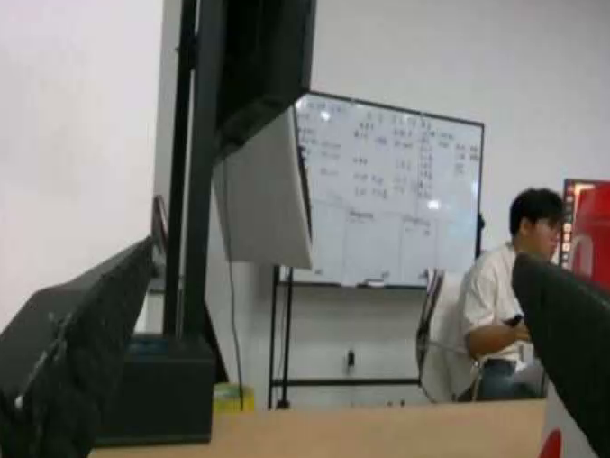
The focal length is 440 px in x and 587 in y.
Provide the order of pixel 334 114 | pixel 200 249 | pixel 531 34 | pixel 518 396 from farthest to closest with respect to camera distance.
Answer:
pixel 531 34, pixel 334 114, pixel 518 396, pixel 200 249

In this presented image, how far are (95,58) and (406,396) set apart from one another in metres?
3.095

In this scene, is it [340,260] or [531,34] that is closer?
[340,260]

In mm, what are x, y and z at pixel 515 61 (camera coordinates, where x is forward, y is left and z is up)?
(3602, -1701, 1009)

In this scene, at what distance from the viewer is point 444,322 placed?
2.273 metres

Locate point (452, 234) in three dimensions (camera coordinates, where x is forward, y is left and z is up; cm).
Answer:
(332.8, -111.7, -3.5)

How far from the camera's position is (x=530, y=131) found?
11.977 feet

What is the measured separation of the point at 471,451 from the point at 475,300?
1534 mm

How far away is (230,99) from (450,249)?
9.102ft

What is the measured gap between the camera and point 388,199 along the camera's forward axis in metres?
3.124

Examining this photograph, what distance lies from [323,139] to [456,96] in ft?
3.892

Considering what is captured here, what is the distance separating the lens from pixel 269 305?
297.1 centimetres

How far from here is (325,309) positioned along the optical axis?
309.5 centimetres

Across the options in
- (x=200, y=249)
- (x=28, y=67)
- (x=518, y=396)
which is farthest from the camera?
(x=518, y=396)

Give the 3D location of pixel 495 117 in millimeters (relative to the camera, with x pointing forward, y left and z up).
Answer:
(3532, -1510, 660)

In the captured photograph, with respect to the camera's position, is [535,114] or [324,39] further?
[535,114]

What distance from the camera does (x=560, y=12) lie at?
375.3cm

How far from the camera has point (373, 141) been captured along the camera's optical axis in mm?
3065

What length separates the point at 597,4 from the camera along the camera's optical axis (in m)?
3.888

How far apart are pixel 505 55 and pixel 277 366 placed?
2.574 metres

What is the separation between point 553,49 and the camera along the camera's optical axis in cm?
372.8

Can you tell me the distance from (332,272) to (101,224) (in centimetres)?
235.8

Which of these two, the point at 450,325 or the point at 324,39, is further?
the point at 324,39
